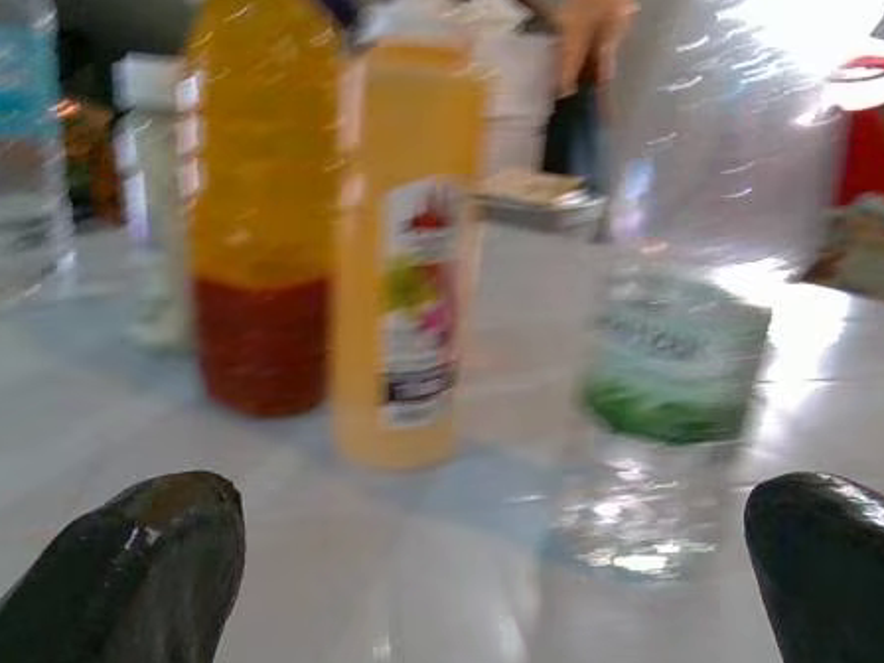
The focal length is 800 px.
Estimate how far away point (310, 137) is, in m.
0.304
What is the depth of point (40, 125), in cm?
43.3
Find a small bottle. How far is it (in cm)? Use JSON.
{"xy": [417, 93], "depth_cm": 25.5}
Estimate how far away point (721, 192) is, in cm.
21.1
